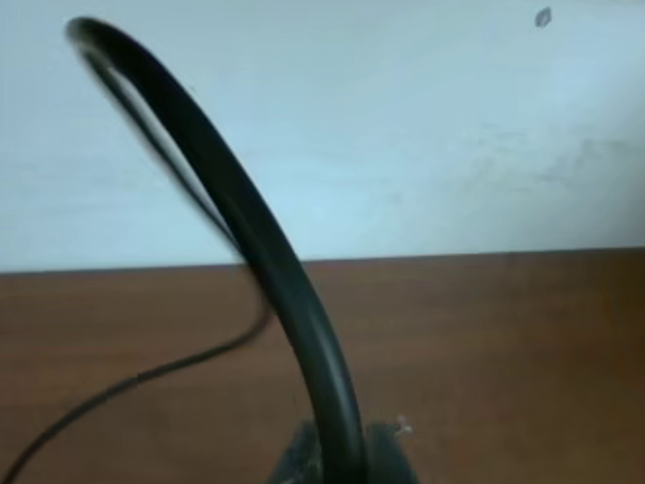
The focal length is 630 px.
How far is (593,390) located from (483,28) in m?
0.431

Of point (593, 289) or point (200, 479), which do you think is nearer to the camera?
point (200, 479)

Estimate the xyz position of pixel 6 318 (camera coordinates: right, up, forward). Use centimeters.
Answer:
(-30.1, -7.3, 61.7)

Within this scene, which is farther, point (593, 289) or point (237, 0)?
point (593, 289)

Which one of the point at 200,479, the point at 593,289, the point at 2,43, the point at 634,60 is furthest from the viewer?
the point at 593,289

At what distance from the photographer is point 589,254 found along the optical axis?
897 millimetres

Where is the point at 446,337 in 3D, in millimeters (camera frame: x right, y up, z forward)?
(144, -111, 723)

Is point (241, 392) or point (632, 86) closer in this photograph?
point (241, 392)

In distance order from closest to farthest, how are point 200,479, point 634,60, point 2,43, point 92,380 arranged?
1. point 2,43
2. point 200,479
3. point 92,380
4. point 634,60

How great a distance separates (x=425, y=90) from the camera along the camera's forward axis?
61.8cm

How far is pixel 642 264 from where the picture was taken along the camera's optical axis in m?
0.912

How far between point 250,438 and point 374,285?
250mm

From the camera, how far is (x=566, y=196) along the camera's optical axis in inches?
31.42

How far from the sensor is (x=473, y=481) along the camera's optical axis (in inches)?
23.73

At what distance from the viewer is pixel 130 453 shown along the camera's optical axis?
0.552m

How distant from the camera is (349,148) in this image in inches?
25.45

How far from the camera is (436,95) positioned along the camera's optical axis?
62.6 centimetres

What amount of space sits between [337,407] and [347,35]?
512 mm

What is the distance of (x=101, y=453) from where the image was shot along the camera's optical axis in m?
0.547

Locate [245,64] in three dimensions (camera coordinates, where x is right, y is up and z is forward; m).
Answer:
(-0.067, 0.155, 0.550)

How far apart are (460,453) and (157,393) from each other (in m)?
0.299

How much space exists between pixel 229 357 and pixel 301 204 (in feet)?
0.584

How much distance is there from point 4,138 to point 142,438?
285mm
